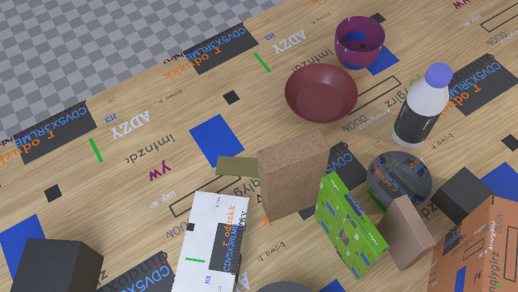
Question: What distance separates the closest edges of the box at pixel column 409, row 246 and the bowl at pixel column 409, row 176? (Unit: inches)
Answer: about 0.5 inches

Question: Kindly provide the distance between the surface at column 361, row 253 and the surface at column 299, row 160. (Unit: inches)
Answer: about 5.1 inches

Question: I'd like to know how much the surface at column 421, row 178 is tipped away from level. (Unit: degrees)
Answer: about 51°

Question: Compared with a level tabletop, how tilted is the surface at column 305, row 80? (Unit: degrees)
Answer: about 49°

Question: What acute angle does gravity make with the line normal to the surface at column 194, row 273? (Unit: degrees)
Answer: about 0°

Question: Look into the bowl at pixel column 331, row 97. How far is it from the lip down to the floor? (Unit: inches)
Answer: about 1.0 inches

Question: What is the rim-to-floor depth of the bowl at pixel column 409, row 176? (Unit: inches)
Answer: about 0.9 inches

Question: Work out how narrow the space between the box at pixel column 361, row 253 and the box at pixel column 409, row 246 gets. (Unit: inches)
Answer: about 1.6 inches

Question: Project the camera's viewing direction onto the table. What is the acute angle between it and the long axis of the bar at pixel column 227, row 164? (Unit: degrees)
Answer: about 81°

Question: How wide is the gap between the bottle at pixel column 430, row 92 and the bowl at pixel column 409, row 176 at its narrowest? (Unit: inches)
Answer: about 0.9 inches

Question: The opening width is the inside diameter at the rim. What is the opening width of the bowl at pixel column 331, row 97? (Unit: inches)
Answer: about 4.3 inches

